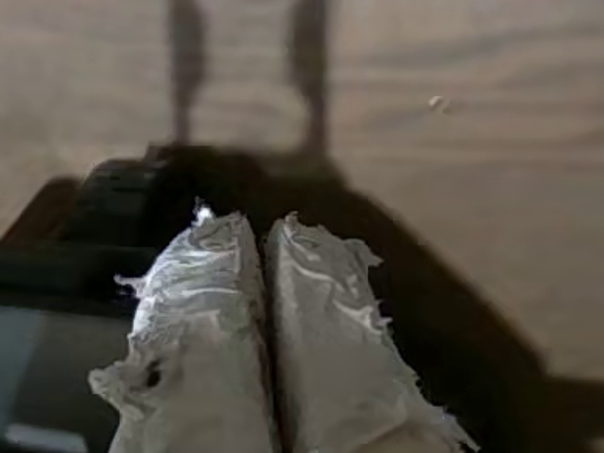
Q1. Tell me the distance from the viewpoint to the point at [471, 228]. A rough figure will do.
A1. 70 centimeters

Q2. Looking at this photo, what's the depth of the point at [140, 19]? A rough figure will do.
A2. 72 centimeters

Q3. Estimate the distance from the camera to the point at [10, 304]. A rough figure will do.
A3. 52 centimeters

Q4. From the camera's point of view, is the point at [76, 25] more than 200 centimeters away?
A4. nope

Q5. Can you tell how far the point at [468, 307] is from the camera? A rough figure will do.
A5. 73 centimeters

Q6. Give me the range from the camera to the point at [347, 176]. A rough figure will do.
A6. 72 centimeters

Q7. What distance is the point at [42, 58] from the camera at? A rough figure will do.
A7. 75 centimeters

Q8. Estimate the real-world distance between the point at [347, 176] and the point at [471, 228]. A rough figure will do.
A8. 9 centimeters

